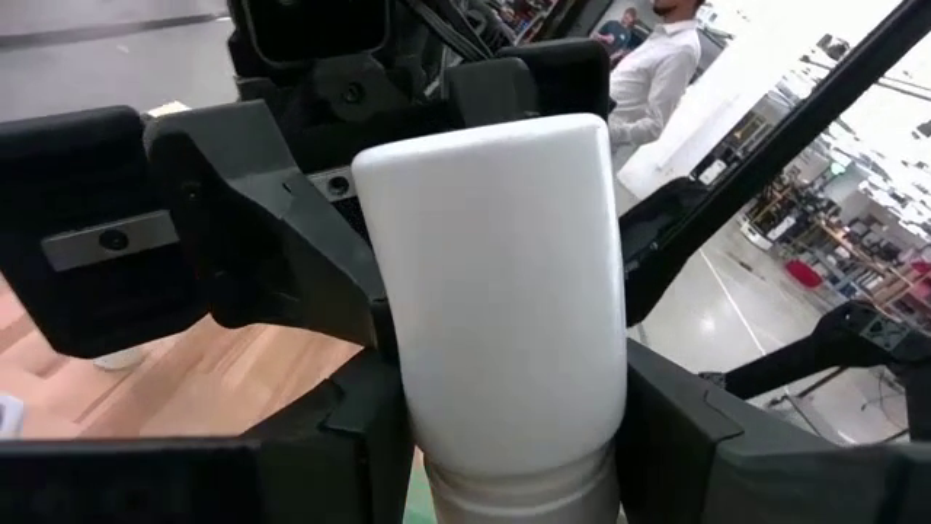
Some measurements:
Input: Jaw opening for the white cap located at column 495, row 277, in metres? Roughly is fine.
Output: 0.04
